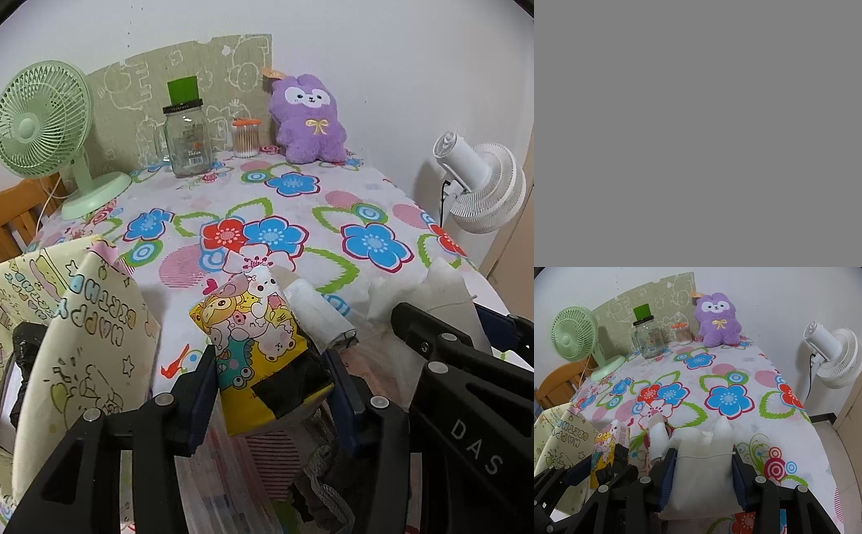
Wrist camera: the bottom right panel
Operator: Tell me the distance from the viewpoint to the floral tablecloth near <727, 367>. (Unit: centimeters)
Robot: 31.8 centimeters.
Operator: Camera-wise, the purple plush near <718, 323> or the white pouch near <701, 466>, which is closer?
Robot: The white pouch.
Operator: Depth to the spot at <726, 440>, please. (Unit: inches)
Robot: 4.3 inches.
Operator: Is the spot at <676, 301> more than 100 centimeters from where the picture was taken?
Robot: No.
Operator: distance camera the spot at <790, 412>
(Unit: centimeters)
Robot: 19.3 centimeters.
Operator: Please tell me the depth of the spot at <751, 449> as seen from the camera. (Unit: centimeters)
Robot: 16.3 centimeters.
